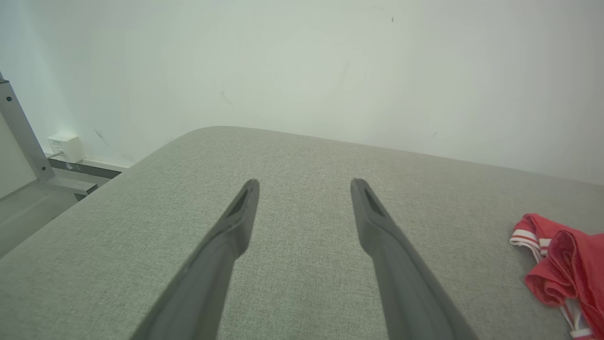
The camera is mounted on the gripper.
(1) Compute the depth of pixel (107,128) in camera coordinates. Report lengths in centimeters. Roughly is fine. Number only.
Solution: 73
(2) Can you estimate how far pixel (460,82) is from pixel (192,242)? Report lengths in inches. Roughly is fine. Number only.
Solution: 26
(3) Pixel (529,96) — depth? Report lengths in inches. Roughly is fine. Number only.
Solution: 21
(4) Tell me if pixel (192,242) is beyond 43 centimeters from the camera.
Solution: no
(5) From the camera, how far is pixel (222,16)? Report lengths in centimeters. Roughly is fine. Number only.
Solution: 54
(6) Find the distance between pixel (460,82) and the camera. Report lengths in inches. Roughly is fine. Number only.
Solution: 21
